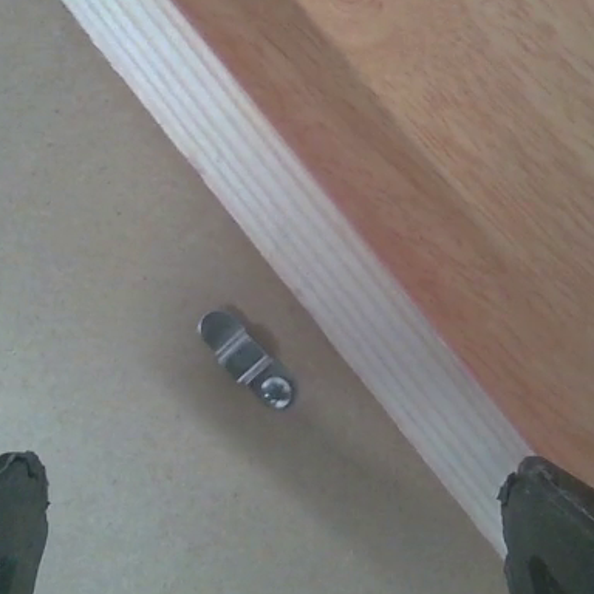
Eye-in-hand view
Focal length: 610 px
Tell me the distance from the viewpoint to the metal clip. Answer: About 12.4cm.
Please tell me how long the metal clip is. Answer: About 2.5cm.
